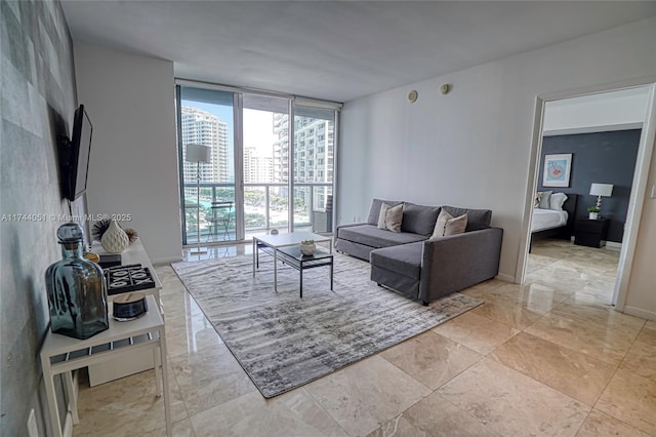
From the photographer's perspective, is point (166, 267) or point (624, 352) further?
point (166, 267)

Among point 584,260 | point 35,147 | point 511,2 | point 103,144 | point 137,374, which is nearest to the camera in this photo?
point 35,147

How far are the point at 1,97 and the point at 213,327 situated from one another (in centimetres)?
202

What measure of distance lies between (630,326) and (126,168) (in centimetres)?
540

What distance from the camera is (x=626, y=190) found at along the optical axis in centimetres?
554

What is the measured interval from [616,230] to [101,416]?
7.64m

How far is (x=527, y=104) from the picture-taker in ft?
11.2

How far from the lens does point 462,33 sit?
291 centimetres

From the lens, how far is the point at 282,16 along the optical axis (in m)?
2.66

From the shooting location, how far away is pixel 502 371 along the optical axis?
202 cm

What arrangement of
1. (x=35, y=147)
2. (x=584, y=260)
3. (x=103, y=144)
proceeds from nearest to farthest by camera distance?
(x=35, y=147), (x=103, y=144), (x=584, y=260)

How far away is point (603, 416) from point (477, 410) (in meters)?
0.66

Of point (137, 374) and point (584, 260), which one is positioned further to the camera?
point (584, 260)

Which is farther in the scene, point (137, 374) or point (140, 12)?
point (140, 12)

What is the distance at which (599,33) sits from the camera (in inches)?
113

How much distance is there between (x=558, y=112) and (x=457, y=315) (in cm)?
544

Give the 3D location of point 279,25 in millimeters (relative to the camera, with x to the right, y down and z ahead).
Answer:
(-442, -1755, 2809)

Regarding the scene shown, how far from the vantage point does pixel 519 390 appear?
185 centimetres

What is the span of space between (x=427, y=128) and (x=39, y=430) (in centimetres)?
465

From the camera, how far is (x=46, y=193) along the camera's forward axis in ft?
4.67

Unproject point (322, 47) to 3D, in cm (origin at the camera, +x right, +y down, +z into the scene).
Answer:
(-6, -182, 330)

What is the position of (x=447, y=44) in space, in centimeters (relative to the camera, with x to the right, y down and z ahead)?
(122, -178, 317)

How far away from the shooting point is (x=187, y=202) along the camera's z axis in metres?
4.91
